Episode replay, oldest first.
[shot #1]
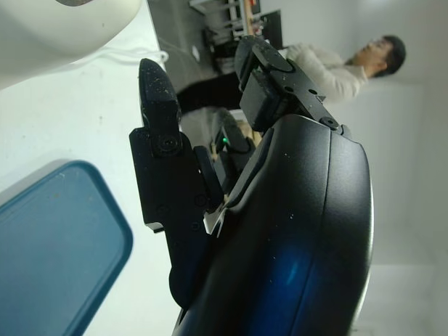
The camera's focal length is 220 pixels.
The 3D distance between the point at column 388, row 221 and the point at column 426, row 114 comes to 1.5 meters.
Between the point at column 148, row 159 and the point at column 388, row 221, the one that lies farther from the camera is the point at column 388, row 221.
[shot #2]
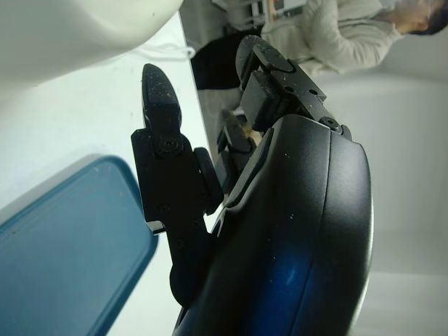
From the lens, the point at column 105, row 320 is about 0.2 meters away.
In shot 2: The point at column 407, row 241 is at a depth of 2.9 meters.
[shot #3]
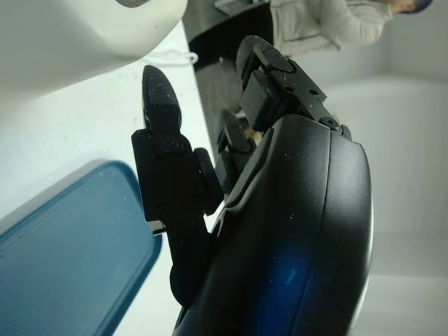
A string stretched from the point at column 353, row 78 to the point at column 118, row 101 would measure 3.5 meters.
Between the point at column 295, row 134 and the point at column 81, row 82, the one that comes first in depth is the point at column 295, row 134.
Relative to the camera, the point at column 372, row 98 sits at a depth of 2.7 meters.
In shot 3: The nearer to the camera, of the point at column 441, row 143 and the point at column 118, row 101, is the point at column 118, row 101.
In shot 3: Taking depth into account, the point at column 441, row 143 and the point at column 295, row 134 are 3.5 meters apart.
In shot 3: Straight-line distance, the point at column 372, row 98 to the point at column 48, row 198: 3.3 meters.
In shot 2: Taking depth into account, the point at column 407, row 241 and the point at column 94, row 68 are 3.9 meters apart.
